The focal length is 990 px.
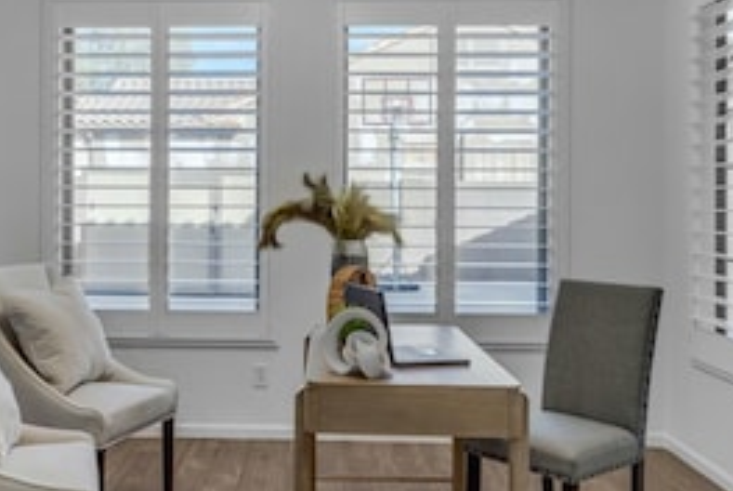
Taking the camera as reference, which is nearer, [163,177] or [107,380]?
[107,380]

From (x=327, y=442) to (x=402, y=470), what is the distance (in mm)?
661

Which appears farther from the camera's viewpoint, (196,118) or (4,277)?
(196,118)

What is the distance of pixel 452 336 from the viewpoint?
3.84m

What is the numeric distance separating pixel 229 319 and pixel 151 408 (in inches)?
47.6

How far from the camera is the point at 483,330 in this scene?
5.26 meters

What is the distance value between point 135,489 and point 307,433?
186 centimetres

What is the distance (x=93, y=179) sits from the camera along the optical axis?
16.8 ft

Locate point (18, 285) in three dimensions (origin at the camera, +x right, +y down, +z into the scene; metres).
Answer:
(-1.52, 0.17, 4.19)

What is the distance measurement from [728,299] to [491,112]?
1.46m

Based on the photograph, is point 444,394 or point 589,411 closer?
point 444,394

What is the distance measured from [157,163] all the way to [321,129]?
2.90 ft

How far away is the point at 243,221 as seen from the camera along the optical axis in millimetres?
5162

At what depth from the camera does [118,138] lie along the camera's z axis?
5.11 m

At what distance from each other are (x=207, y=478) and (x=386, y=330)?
180cm

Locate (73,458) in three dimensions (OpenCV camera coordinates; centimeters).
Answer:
(-88, 64, 295)

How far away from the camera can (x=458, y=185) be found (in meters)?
5.19

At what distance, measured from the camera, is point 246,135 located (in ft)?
16.9

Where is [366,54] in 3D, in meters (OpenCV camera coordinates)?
(-0.01, -1.00, 5.13)

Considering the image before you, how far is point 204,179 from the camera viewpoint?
16.8 feet

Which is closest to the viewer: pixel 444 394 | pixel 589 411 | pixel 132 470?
pixel 444 394

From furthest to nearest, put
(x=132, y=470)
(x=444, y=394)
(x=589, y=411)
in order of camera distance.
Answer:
(x=132, y=470) > (x=589, y=411) > (x=444, y=394)

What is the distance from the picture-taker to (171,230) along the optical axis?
5.15 meters
